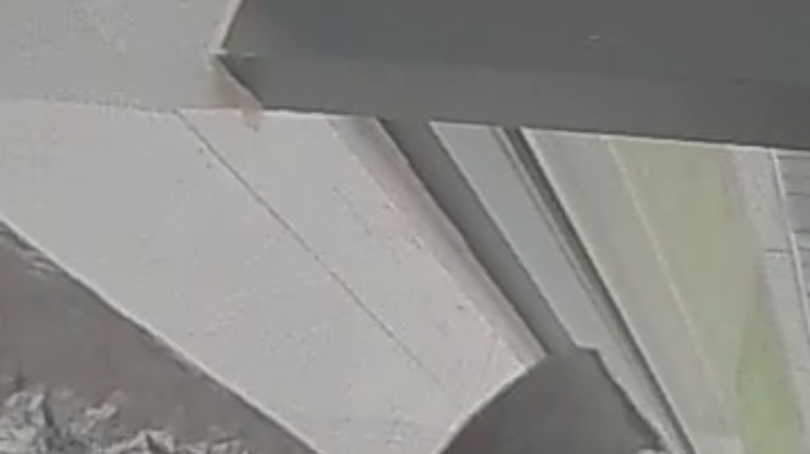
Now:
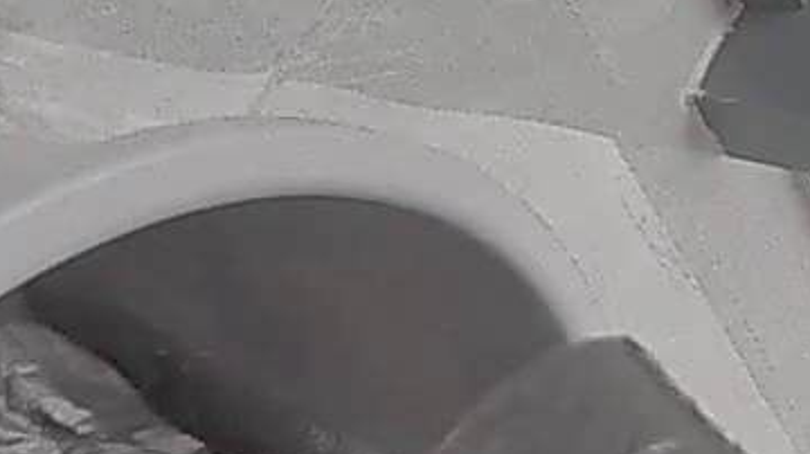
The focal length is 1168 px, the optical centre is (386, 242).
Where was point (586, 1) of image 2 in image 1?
out of view
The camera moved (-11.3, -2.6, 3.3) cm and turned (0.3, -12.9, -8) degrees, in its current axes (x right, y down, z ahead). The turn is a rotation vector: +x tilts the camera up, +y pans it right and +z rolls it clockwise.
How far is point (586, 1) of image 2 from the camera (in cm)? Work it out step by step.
Same point in image 1: out of view, so can't triangulate
Depth: about 61.0 cm
